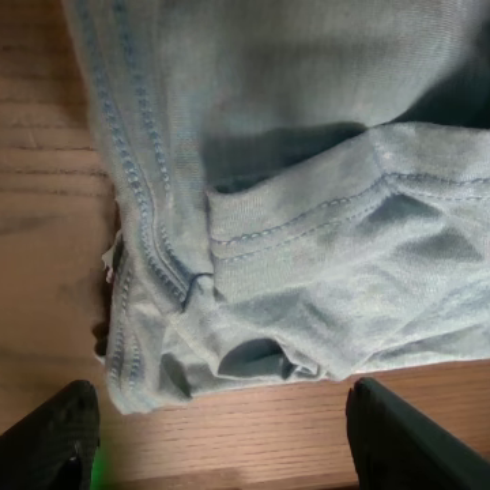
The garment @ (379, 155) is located 8.8 centimeters from the end effector's fingertips.
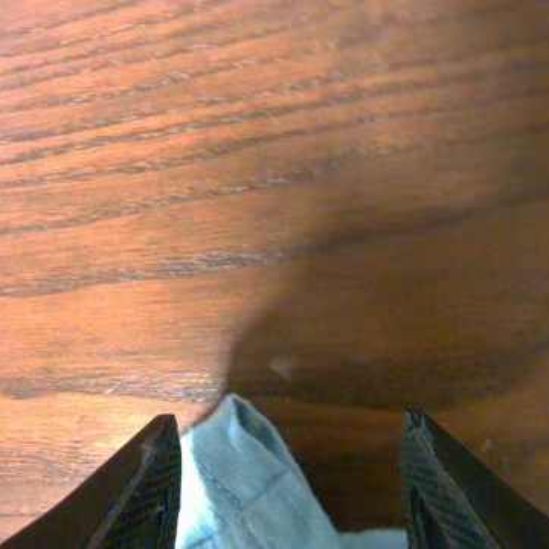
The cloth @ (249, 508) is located 2.3 centimeters from the end effector's fingertips.
